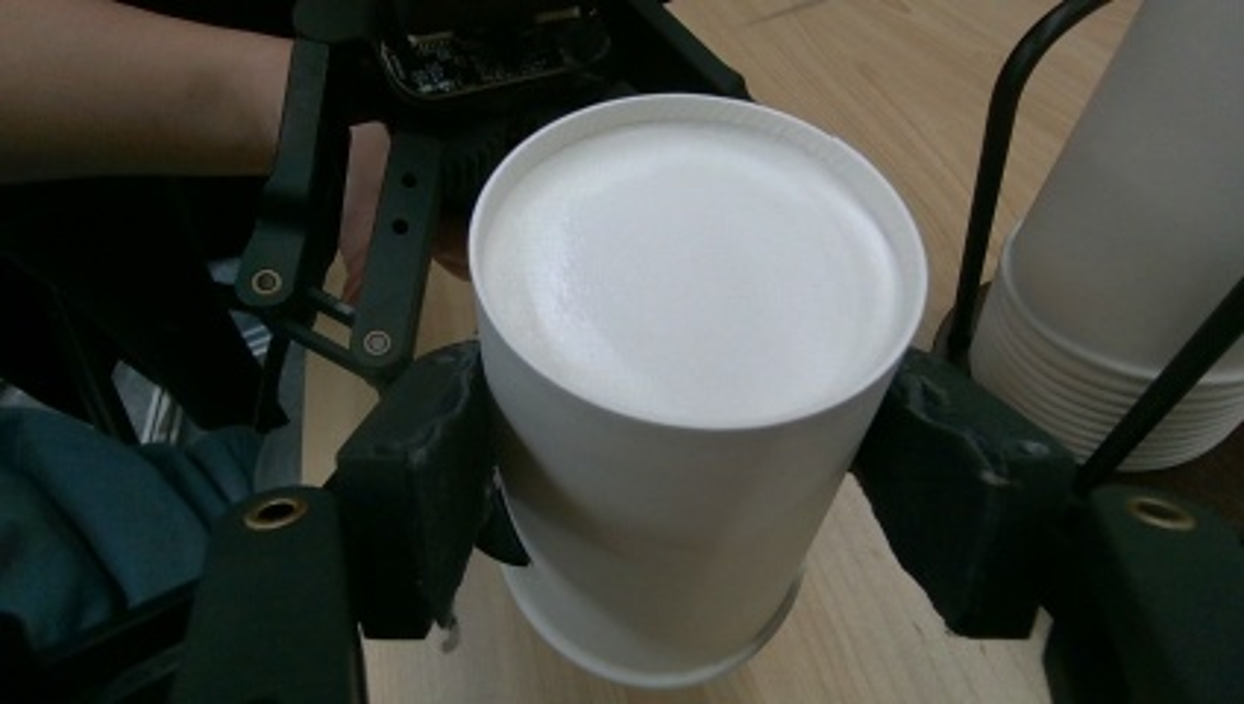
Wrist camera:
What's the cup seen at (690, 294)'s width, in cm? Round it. 5
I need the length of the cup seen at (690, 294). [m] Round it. 0.10
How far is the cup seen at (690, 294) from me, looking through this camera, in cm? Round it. 8
